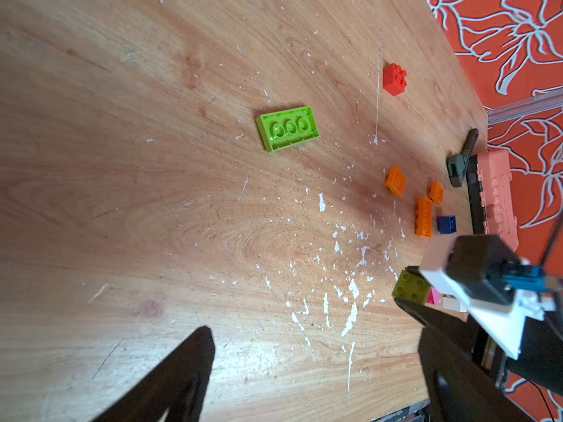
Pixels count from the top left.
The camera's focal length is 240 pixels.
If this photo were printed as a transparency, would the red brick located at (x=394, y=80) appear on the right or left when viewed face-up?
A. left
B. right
B.
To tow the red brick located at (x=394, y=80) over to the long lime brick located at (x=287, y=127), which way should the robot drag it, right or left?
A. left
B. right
A.
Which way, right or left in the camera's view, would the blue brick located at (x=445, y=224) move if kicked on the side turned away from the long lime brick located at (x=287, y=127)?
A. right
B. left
B.
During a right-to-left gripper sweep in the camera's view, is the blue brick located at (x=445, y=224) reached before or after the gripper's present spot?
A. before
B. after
A.
